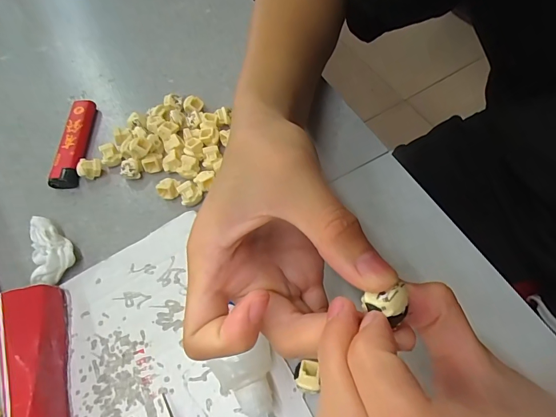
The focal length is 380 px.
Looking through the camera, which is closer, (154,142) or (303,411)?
(303,411)

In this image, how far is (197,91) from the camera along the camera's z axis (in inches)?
12.69

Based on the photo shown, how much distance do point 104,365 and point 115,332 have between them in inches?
0.73

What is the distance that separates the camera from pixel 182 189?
262mm

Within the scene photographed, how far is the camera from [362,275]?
0.131 metres

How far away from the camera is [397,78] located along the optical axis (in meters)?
1.241

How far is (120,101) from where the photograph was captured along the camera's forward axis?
1.054 ft

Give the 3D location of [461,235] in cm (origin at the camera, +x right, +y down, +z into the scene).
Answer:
(11.5, 1.7, 24.1)

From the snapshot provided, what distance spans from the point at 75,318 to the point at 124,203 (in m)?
0.082

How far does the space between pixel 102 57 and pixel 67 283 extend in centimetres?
21.7

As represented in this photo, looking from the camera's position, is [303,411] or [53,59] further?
[53,59]

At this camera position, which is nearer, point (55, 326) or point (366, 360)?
point (366, 360)

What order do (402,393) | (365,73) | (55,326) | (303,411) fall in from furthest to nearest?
(365,73)
(55,326)
(303,411)
(402,393)

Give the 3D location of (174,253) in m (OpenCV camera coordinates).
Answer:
(-0.067, 0.029, 0.249)

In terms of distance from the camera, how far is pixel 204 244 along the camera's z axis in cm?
15.9

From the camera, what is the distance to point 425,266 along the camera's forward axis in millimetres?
233

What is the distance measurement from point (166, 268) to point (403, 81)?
1.203m

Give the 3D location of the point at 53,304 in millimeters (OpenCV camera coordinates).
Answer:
(-135, 58, 232)

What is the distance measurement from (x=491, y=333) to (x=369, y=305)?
0.119 meters

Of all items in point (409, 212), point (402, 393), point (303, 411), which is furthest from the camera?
point (409, 212)

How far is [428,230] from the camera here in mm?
247

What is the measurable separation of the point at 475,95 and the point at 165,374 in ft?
4.603

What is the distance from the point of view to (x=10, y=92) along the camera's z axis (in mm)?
342
